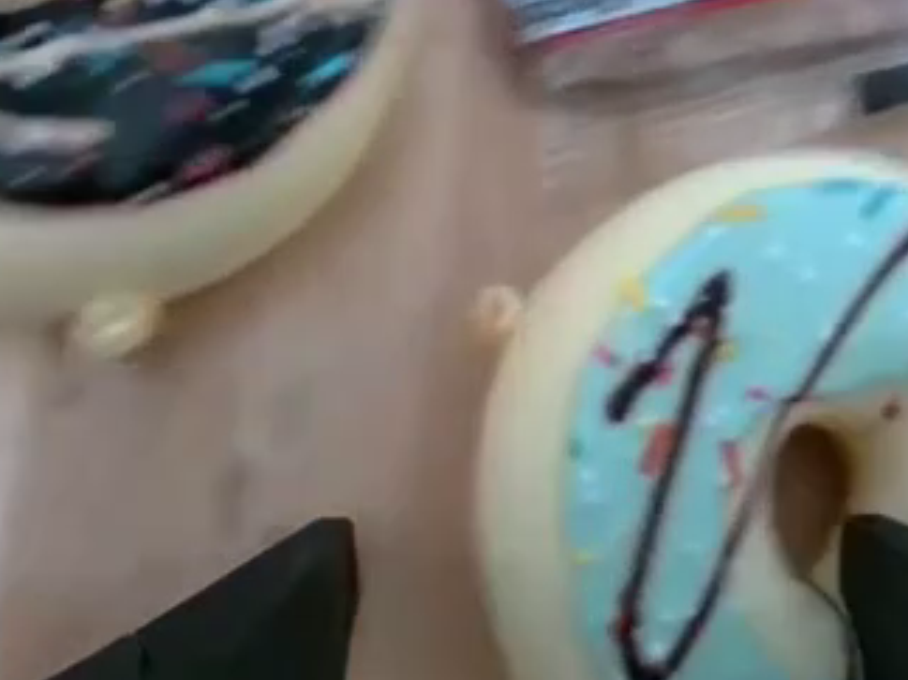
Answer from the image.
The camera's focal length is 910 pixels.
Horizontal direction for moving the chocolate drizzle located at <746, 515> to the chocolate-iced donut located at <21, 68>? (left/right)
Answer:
Left.
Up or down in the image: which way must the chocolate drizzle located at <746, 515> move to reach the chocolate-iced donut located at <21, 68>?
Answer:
Up.
